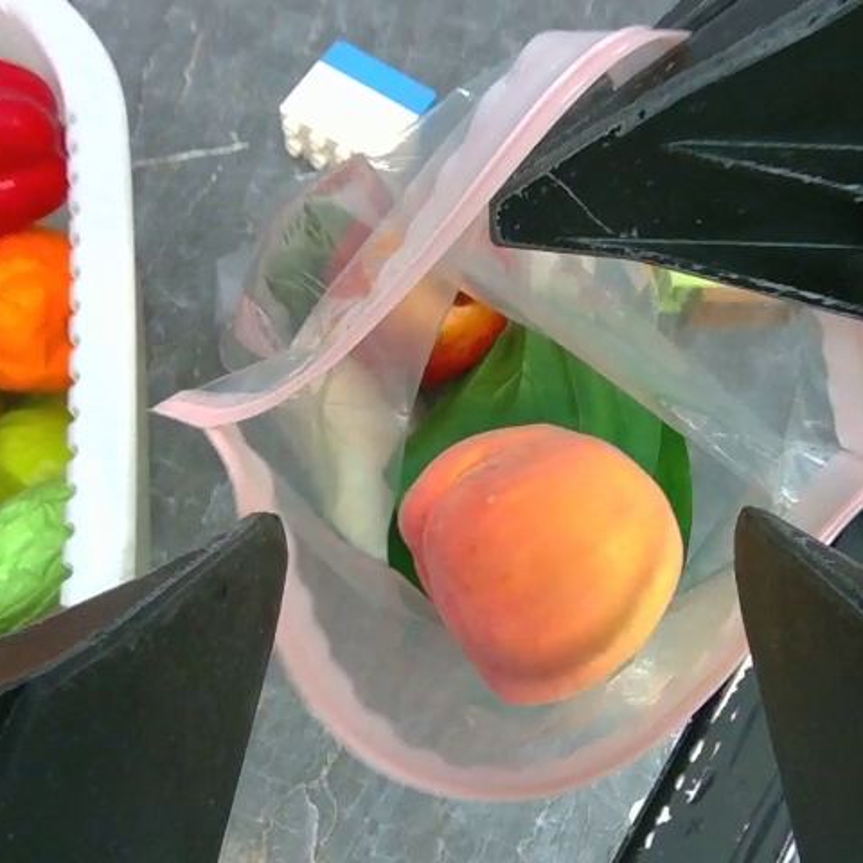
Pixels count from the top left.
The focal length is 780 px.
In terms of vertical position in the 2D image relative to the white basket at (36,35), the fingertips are further down.
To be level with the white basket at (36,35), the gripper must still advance 19.9 centimeters.
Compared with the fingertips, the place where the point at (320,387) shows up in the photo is higher.
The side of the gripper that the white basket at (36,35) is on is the left.
